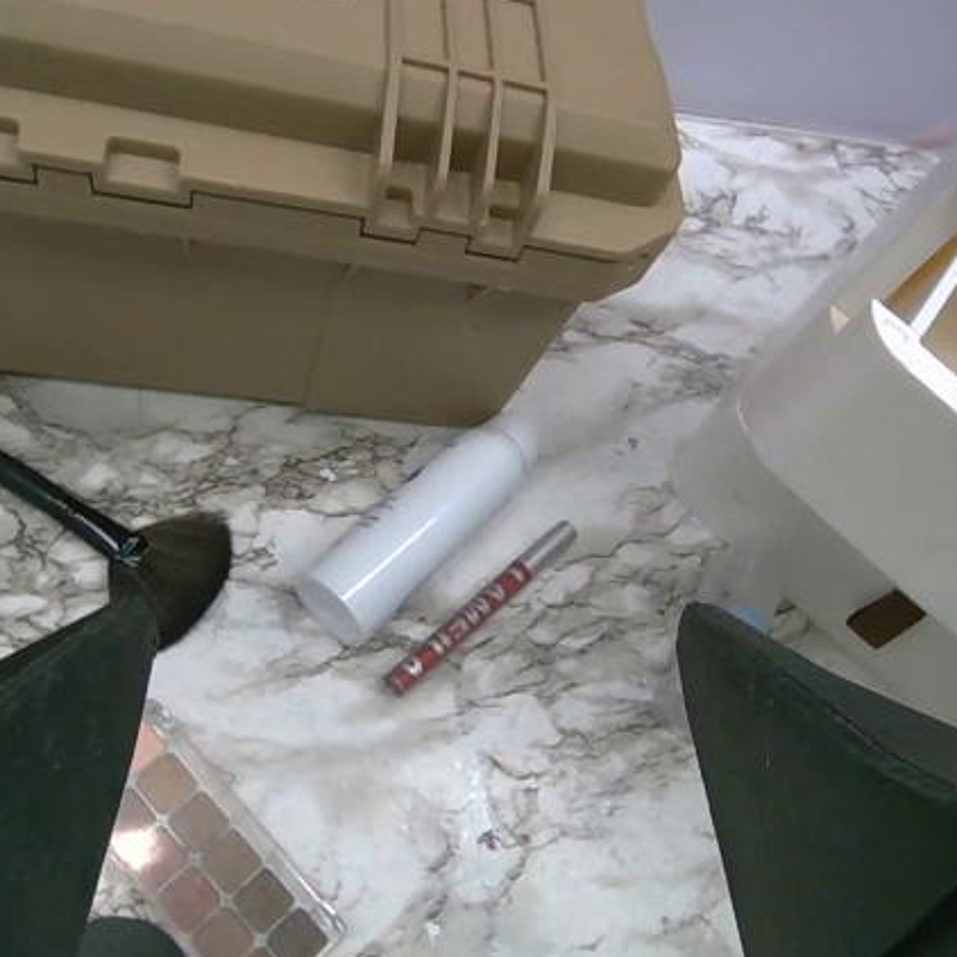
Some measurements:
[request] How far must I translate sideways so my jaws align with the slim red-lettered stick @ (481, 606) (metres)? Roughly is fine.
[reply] 0.02 metres to the right
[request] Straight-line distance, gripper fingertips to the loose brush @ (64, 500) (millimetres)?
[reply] 312 millimetres
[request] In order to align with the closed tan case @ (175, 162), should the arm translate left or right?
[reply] left
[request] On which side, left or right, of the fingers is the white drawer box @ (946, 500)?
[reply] right
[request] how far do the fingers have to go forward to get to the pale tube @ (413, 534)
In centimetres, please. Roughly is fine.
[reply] 18 centimetres
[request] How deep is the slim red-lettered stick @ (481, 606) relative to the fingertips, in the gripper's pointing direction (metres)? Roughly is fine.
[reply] 0.17 metres
